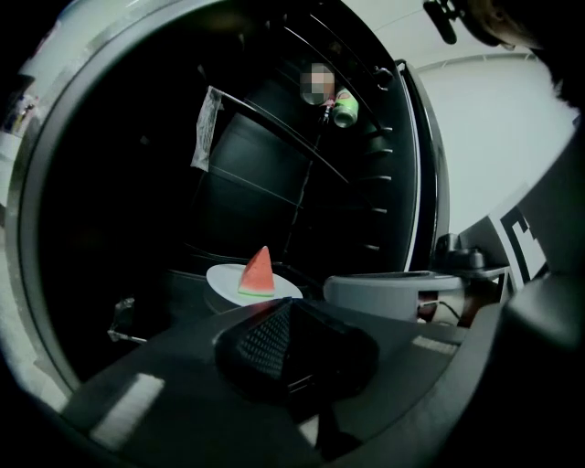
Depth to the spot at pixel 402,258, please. About 188 mm
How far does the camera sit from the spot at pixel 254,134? About 320 mm
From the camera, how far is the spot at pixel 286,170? About 385 mm
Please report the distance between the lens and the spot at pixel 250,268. About 186 mm
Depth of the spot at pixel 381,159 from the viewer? About 247 mm
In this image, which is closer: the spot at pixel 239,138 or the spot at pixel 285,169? The spot at pixel 239,138
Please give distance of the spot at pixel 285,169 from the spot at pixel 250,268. About 308 mm
